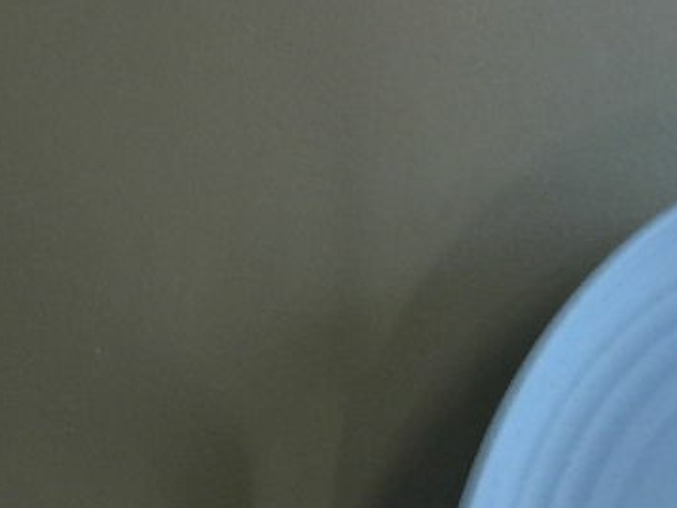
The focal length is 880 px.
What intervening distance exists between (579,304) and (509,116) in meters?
0.052

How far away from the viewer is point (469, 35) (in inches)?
7.88

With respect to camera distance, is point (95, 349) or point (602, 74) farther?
point (602, 74)

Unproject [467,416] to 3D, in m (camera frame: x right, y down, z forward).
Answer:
(0.028, 0.036, 0.193)

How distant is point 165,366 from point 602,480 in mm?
95

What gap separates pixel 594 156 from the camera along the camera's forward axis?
0.667 ft

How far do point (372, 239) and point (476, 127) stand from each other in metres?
0.036

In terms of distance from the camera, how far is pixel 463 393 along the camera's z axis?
19.3cm

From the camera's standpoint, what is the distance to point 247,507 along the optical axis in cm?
18.3

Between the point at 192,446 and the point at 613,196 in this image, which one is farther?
the point at 613,196

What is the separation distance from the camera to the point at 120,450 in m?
0.179

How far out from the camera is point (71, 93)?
0.602 feet

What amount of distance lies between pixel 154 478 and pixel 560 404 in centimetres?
8.3

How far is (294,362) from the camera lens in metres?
0.187

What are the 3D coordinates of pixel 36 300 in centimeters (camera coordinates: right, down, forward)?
(-5.9, 0.9, 17.9)

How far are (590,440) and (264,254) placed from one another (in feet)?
0.262

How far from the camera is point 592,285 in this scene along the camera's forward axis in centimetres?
17.2

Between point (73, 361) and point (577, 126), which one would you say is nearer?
point (73, 361)

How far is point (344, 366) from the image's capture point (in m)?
0.188

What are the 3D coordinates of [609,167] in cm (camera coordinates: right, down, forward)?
(6.4, -2.0, 20.4)

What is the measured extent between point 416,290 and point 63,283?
0.237 feet
